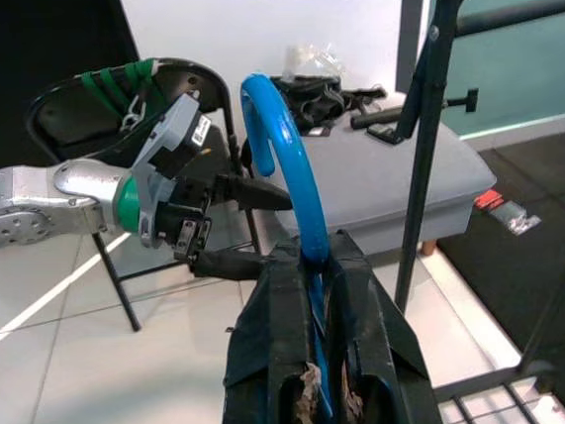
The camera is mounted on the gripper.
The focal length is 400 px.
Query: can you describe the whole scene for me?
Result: a gripper with dark fingers is in the foreground holding a curved, shiny item, and another robot arm reaches in from the left. behind them are a folding chair, a padded bench with some items piled on it, and a metal frame on the right. the floor is pale tile with a dark carpeted area to the right.
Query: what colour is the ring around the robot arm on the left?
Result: green
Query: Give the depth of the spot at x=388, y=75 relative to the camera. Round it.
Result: 126 centimeters.
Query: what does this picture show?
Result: it shows a robot gripper's view of a bent tube-like object, with a second robot arm, a chair and a bench nearby.
